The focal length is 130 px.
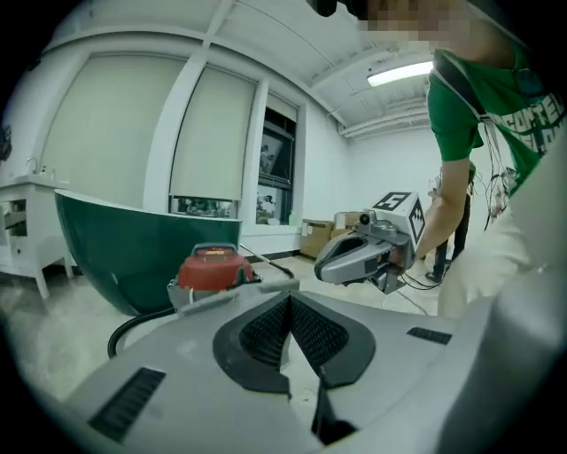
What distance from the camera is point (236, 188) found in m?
1.466

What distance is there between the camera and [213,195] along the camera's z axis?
1.315 m

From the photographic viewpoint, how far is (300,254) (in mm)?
1935

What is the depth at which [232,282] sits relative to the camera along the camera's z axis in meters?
0.296

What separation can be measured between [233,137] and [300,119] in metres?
1.277

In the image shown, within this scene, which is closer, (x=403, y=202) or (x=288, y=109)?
(x=403, y=202)

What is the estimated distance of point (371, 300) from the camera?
81.0cm

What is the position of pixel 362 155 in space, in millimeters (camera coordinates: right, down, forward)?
(1690, -1576, 2424)

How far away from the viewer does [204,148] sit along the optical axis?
1169mm

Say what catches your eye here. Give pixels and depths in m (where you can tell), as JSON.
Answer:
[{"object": "dark green tub", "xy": [133, 248]}, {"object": "vacuum", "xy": [213, 265], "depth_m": 0.287}]

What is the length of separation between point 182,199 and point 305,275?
151.6cm

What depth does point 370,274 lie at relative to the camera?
0.501ft

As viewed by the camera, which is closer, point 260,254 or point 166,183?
point 166,183

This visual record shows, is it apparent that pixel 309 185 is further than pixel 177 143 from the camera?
Yes

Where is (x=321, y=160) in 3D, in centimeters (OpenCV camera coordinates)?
(62.5, -115.1, 208.1)

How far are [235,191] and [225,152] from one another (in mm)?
478

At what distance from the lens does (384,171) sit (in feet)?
6.992

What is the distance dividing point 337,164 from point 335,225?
1.670 metres
